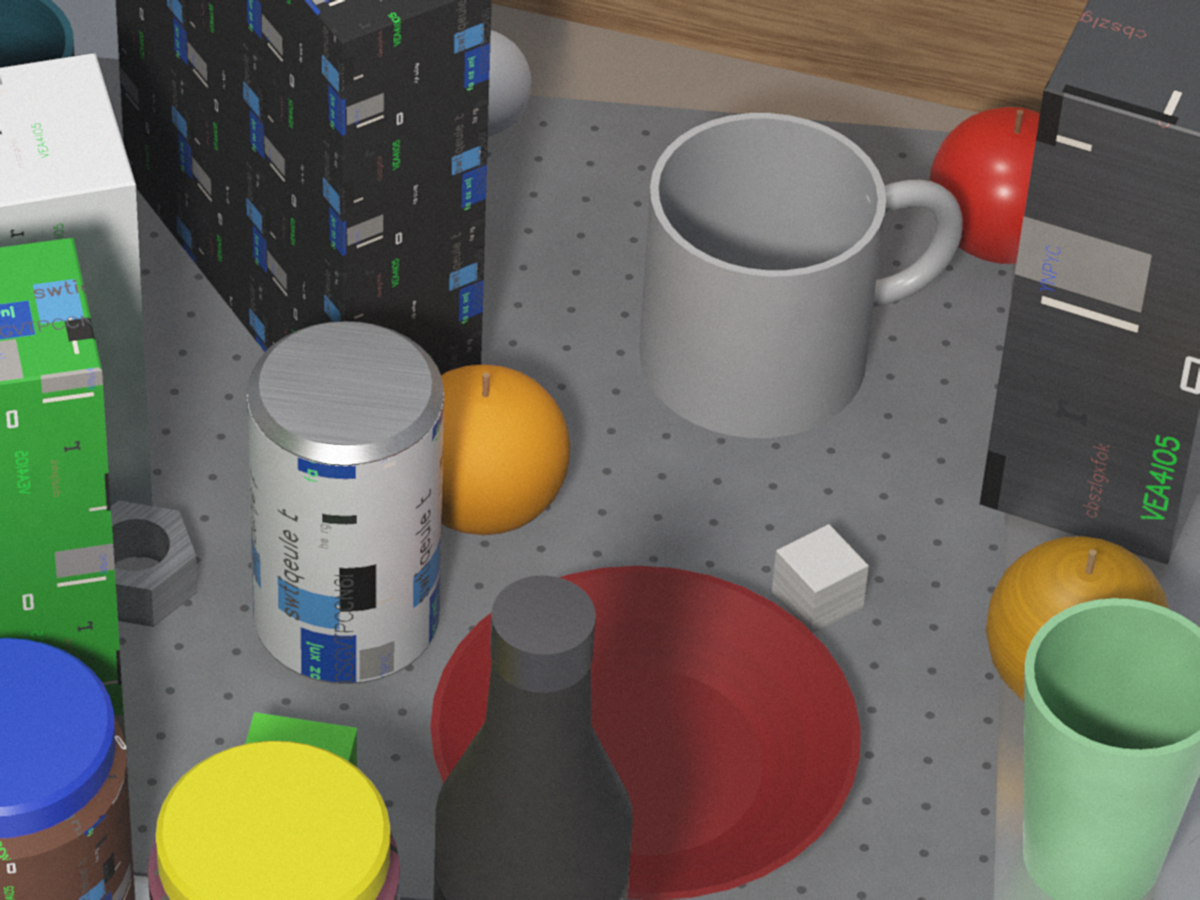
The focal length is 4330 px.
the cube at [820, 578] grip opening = 0.03 meters
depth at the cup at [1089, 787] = 1.41 meters
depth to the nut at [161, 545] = 1.55 meters
